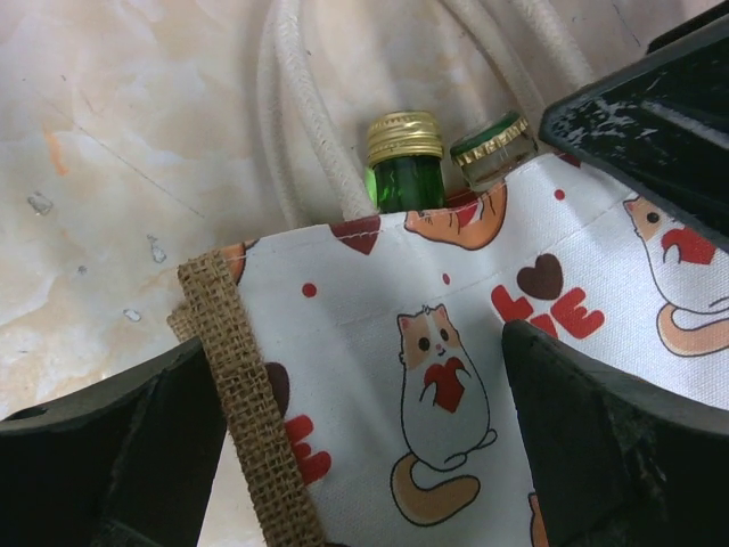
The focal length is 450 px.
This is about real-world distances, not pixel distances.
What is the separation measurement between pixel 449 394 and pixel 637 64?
10.6 centimetres

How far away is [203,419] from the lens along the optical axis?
4.60 inches

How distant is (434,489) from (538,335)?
0.171 ft

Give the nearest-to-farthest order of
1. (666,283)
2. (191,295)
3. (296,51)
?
1. (191,295)
2. (666,283)
3. (296,51)

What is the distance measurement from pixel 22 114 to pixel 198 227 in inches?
2.50

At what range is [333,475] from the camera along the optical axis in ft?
0.382

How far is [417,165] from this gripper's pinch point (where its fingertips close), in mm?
58

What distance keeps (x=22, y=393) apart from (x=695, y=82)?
0.228 meters

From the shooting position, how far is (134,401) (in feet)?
0.277

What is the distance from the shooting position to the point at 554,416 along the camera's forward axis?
0.107m

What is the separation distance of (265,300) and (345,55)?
10.4cm

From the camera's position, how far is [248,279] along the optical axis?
0.120m

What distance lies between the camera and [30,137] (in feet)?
0.470

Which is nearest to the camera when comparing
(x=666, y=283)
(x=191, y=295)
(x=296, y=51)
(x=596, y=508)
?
(x=596, y=508)

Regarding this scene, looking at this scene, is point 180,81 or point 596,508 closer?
point 596,508

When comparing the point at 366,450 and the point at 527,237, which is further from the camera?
the point at 527,237

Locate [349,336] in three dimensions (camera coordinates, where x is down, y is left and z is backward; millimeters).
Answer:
(17, 6, -125)

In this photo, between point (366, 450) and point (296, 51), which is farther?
point (296, 51)

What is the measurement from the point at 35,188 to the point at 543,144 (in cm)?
17.3

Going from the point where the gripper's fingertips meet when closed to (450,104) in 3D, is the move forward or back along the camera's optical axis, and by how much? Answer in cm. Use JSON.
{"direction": "forward", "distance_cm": 3.4}

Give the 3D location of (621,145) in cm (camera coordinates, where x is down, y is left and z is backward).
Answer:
(-3.9, -7.6, -13.3)

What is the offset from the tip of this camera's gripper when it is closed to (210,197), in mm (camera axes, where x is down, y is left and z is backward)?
(-47, 59, -13)

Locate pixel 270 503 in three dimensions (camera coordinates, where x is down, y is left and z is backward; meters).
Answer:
(0.057, 0.025, -0.110)

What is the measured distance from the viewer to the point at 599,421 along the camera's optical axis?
85 mm

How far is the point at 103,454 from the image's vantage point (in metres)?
0.074

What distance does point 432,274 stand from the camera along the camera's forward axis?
0.135m

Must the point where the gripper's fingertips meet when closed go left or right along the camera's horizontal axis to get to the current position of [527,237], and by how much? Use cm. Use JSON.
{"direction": "right", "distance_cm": 4.9}
